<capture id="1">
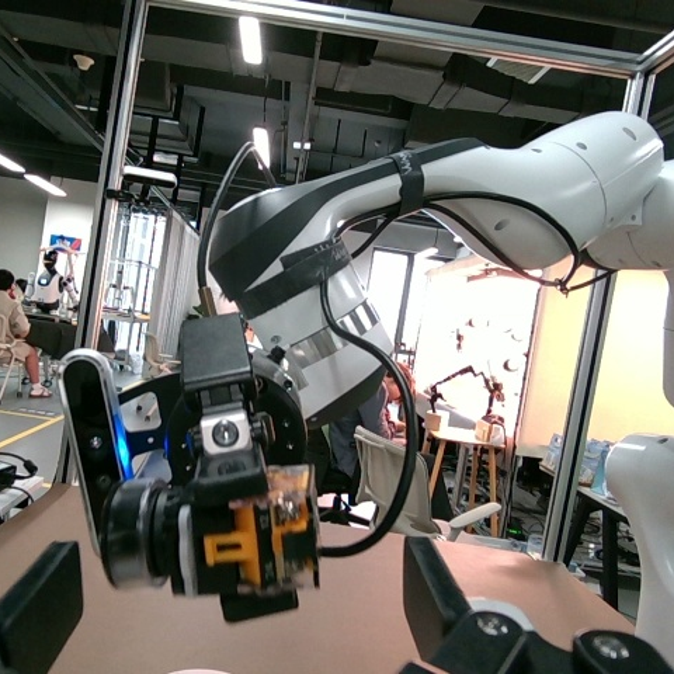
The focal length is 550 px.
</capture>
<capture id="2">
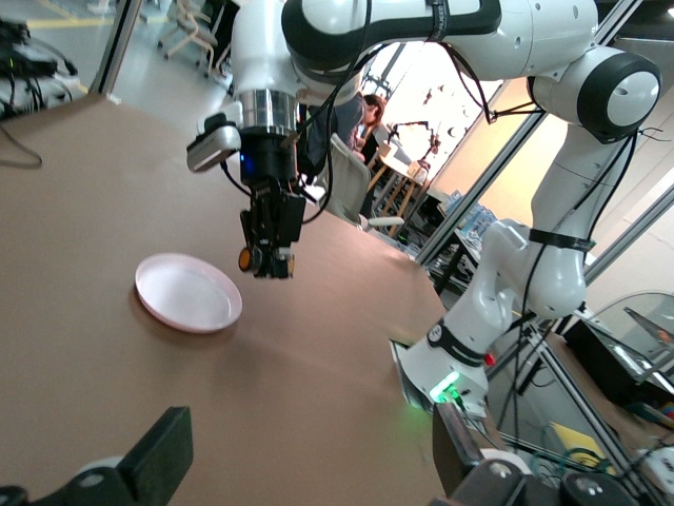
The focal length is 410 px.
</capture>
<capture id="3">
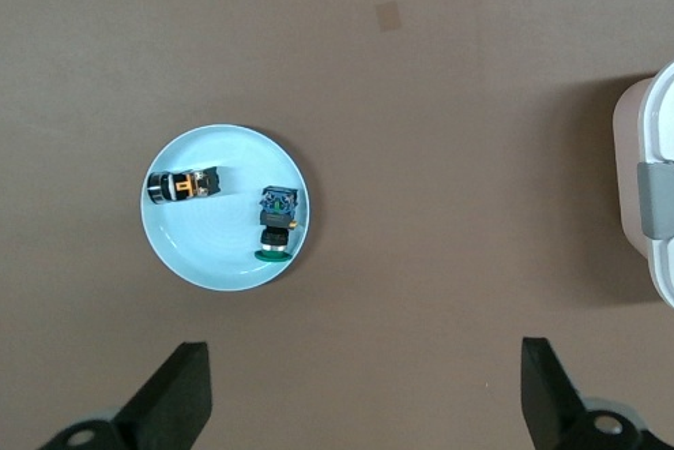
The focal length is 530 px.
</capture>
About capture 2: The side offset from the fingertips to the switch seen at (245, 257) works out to 12 centimeters to the left.
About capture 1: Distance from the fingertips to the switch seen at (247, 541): 6 centimeters.
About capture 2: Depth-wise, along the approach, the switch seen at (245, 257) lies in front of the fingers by 41 centimeters.
